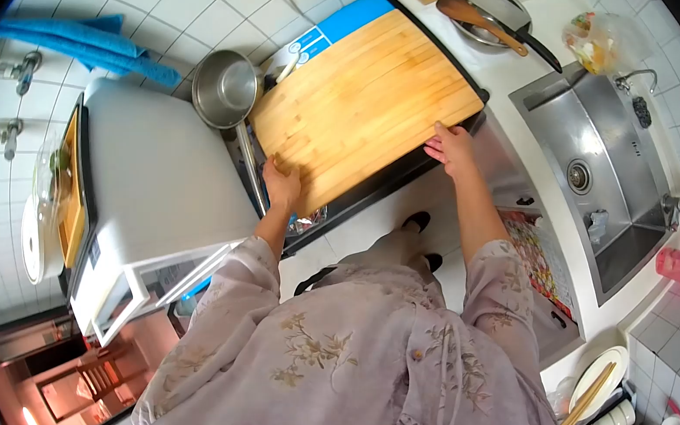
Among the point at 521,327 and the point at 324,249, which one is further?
the point at 324,249

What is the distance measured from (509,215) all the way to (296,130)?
2.771ft

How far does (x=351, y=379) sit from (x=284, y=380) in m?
0.051

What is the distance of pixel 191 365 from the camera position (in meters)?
0.174

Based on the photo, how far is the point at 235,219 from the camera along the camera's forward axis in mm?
578

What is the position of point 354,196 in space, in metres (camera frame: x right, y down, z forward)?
(0.050, -0.055, 0.923)

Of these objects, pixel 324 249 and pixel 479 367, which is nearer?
pixel 479 367

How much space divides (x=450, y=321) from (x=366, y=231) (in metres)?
1.077

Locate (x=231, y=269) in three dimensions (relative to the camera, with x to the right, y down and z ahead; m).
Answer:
(-0.167, 0.084, 0.379)

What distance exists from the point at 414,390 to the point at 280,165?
51.2cm

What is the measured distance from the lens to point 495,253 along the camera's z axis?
308 mm

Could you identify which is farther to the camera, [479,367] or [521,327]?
[521,327]

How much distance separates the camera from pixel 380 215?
127.4 centimetres

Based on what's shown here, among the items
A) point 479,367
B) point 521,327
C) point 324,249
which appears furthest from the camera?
point 324,249

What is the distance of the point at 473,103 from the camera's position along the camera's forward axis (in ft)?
1.444

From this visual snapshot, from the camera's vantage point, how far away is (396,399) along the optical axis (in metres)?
0.181

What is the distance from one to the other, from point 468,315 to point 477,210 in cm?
15.0

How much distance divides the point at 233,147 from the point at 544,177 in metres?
0.741

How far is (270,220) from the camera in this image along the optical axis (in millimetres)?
449

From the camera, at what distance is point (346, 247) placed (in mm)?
1404

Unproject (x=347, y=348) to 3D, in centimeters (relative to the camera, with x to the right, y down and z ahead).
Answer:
(0.5, 11.1, 20.0)

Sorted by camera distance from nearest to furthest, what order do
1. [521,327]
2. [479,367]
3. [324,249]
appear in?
1. [479,367]
2. [521,327]
3. [324,249]

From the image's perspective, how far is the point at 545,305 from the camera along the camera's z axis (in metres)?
0.708
